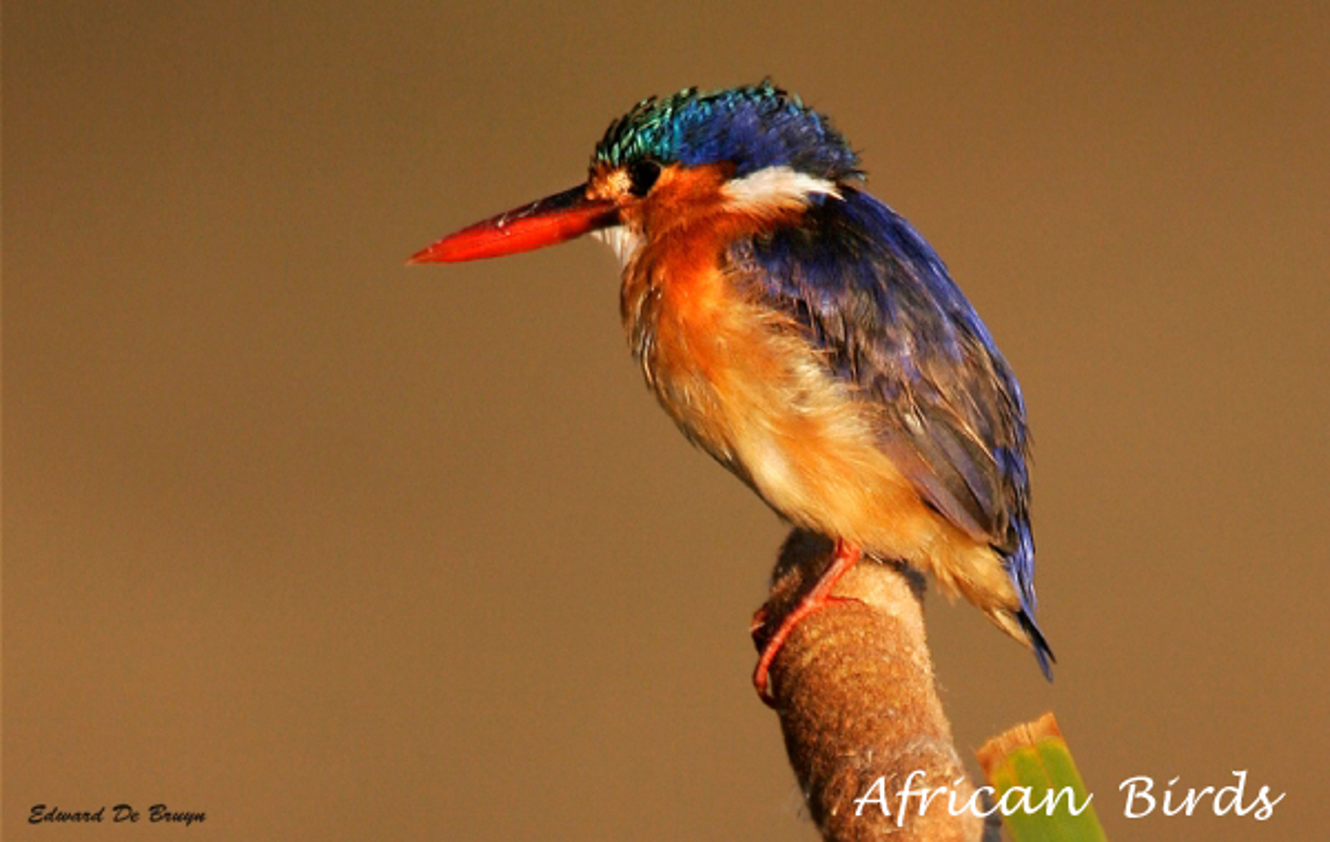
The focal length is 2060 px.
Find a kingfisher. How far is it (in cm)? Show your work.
Location: (805, 342)
Endpoints: (610, 125), (1049, 674)
Span in pixels = sqrt((1049 - 610)^2 + (674 - 125)^2) = 703 px
Physical span: about 10.0 cm
Depth = focal length * physical span / span in pixels = 2060 * 10.0 / 703 = 29.3 cm
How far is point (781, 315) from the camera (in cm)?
28.8
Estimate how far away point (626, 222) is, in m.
0.310
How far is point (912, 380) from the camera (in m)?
0.290
